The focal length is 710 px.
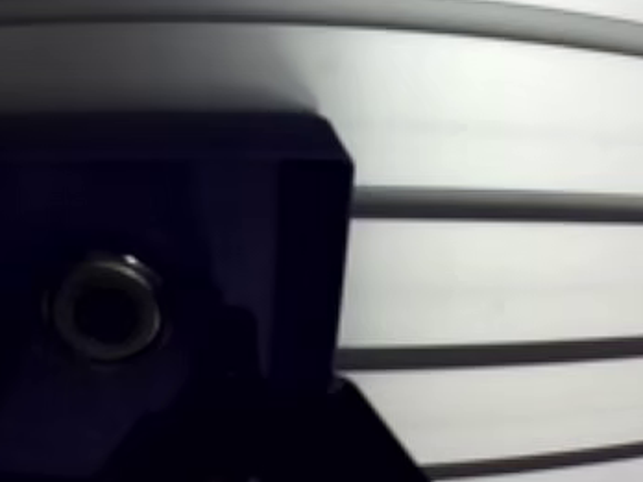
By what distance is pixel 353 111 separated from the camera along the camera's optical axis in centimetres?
17.2

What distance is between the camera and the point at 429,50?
16.8 centimetres

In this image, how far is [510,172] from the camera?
0.611ft

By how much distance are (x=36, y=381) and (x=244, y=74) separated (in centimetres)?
10.2

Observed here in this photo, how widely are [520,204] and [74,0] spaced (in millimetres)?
131

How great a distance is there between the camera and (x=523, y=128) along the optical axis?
18.1 centimetres

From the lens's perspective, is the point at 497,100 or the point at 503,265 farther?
the point at 503,265

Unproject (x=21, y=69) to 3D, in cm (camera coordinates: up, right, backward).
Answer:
(4.1, -7.1, -15.5)

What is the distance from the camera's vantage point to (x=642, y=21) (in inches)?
6.79

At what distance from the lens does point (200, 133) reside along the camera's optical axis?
0.151 meters

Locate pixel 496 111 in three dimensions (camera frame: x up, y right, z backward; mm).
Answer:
(33, 46, -178)

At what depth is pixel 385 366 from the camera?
0.212 meters

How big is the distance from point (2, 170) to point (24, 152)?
28mm

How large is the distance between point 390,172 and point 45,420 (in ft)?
0.395

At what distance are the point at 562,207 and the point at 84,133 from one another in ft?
0.438

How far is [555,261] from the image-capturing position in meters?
0.202

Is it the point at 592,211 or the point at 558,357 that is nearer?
the point at 592,211

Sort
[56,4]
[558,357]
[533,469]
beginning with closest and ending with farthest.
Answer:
[56,4] < [558,357] < [533,469]

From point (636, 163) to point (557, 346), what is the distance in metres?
0.066

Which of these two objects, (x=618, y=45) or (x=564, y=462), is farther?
(x=564, y=462)

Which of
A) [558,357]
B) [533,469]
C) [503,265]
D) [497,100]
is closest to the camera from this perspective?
[497,100]

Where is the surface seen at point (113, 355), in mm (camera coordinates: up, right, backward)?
(-29, -52, -172)

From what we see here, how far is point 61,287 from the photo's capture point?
16.3 cm
